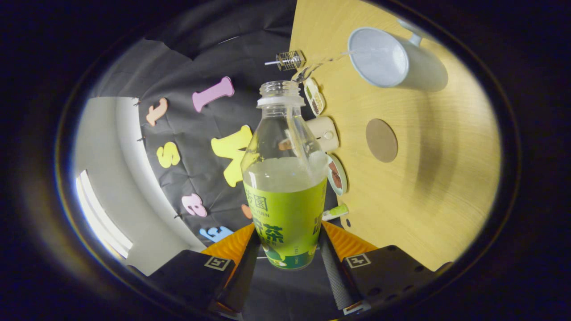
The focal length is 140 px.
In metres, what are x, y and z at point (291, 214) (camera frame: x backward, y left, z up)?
(-0.085, -0.001, -0.036)

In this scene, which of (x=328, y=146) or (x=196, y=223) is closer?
(x=328, y=146)

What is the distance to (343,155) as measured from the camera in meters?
0.59

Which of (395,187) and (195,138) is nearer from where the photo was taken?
(395,187)

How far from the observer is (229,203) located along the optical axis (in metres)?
0.93

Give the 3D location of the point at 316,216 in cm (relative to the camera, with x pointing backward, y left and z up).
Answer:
(-9.6, -1.9, -4.3)

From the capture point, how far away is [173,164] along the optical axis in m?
0.85

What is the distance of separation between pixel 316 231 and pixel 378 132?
0.30m

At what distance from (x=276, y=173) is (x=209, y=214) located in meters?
1.21

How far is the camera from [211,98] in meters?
0.69

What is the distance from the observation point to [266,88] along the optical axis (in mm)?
83

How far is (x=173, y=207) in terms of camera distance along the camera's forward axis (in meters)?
0.99

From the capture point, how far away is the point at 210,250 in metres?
0.07

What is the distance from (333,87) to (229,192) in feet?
2.97

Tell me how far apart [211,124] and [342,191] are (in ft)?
2.76

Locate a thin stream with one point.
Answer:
[306,74]

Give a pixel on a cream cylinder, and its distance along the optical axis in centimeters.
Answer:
(324, 133), 45.1 centimeters

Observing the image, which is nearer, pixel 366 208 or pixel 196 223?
pixel 366 208

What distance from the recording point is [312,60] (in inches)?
15.86
